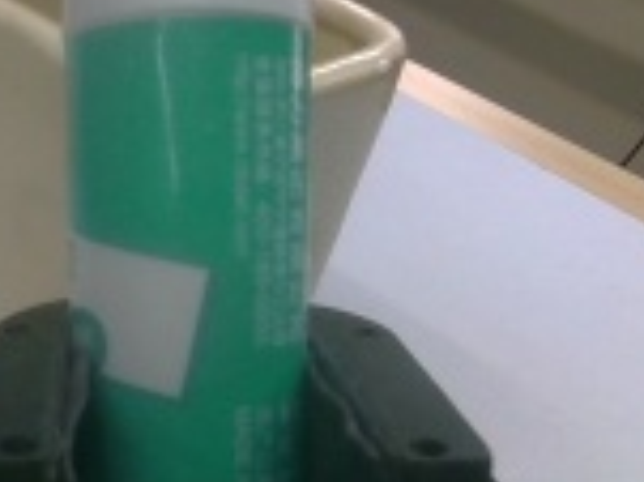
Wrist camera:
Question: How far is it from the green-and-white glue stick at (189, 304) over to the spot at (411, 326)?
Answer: approx. 22.5cm

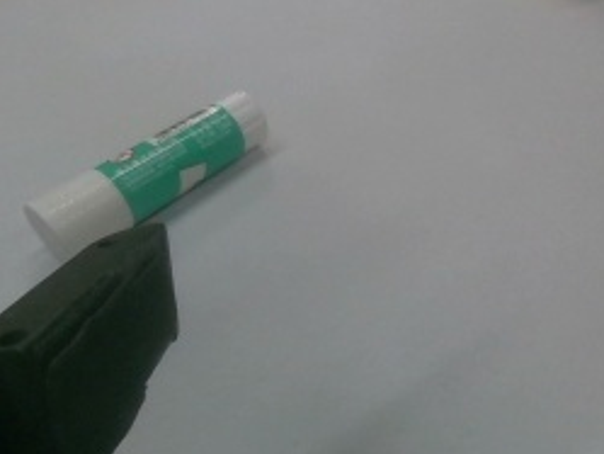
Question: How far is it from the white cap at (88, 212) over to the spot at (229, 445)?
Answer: approx. 9.4cm

